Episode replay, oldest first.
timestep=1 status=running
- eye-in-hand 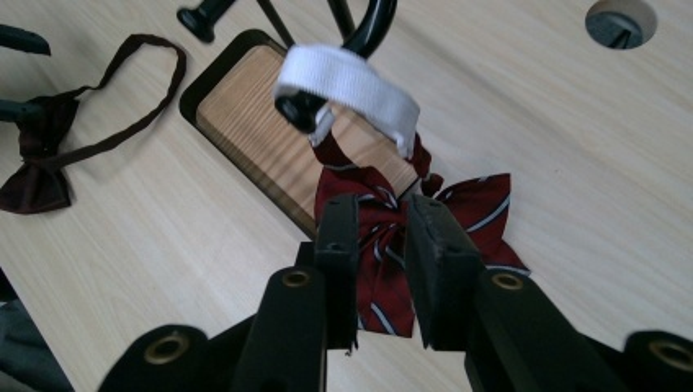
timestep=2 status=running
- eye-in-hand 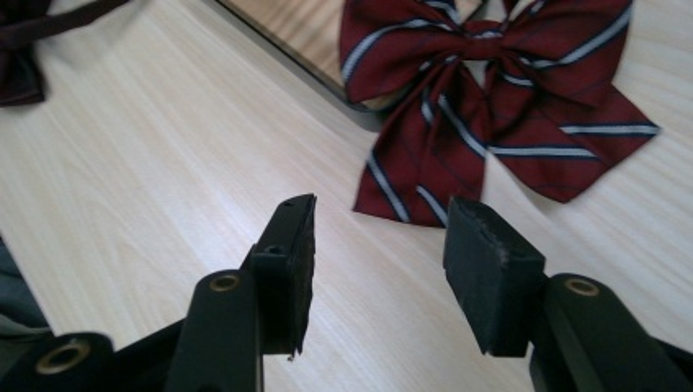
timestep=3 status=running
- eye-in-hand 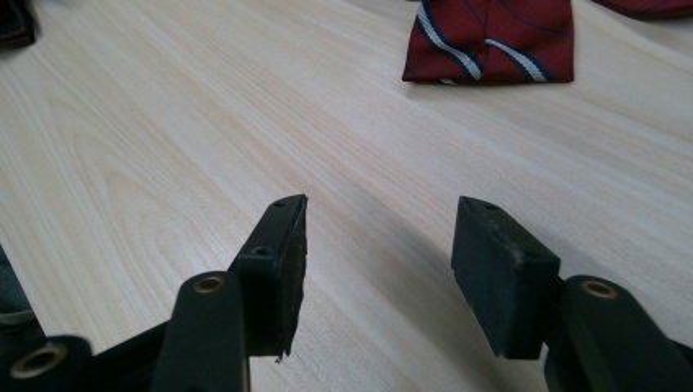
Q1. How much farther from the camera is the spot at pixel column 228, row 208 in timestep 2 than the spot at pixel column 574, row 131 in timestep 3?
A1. 0.089 m

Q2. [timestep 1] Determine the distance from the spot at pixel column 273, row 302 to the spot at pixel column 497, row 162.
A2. About 0.248 m

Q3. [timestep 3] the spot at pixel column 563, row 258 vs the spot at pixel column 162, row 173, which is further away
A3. The spot at pixel column 162, row 173

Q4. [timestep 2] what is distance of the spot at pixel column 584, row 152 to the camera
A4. About 0.169 m

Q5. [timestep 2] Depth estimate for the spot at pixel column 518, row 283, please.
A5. About 0.070 m

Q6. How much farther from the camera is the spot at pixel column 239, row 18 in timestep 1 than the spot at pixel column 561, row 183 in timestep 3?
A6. 0.219 m

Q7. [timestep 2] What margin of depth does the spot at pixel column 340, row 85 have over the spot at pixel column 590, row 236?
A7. About 0.038 m

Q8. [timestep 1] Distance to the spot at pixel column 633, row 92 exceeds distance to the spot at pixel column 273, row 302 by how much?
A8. About 0.202 m

